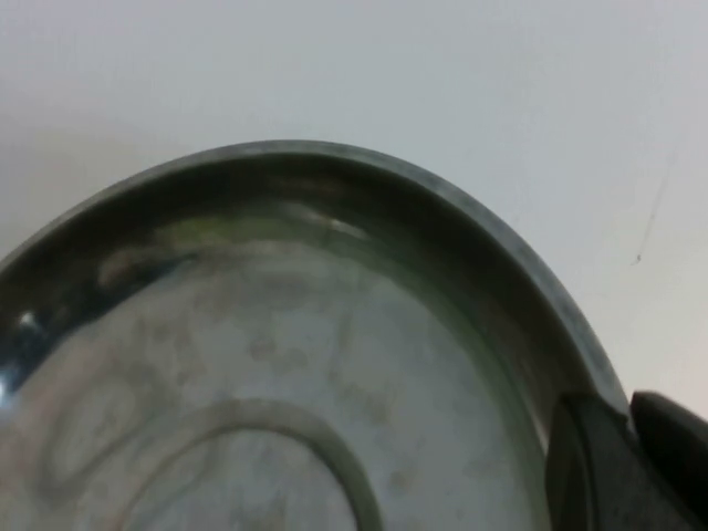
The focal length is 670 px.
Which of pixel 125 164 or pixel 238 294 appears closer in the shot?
pixel 238 294

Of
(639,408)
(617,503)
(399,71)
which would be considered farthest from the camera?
(399,71)

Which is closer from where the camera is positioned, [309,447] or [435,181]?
[309,447]

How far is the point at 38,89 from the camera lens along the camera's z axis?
0.318 m

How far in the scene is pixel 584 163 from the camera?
416mm

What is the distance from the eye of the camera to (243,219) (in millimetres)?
188

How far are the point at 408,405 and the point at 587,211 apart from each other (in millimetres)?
321

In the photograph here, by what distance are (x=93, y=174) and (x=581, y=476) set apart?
0.336 meters

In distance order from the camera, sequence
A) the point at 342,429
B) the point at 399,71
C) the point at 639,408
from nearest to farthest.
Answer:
the point at 639,408
the point at 342,429
the point at 399,71

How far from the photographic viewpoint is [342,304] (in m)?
0.185

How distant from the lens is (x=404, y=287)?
0.591 feet

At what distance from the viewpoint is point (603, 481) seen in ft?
0.273

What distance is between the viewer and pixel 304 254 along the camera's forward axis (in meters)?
0.188

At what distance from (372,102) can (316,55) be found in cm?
4.3

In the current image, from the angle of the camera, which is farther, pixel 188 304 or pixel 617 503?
pixel 188 304

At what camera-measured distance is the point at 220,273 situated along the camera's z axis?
0.195 meters

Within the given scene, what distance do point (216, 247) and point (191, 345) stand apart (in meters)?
0.029

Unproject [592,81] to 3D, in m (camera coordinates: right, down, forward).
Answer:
(0.131, -0.105, 0.364)

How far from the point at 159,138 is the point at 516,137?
0.664ft

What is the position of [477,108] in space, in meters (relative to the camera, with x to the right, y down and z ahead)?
(0.071, -0.092, 0.372)

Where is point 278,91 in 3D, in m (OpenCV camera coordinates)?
(-0.036, -0.093, 0.341)

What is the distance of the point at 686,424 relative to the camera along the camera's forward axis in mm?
98

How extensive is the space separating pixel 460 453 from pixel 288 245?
0.073 meters
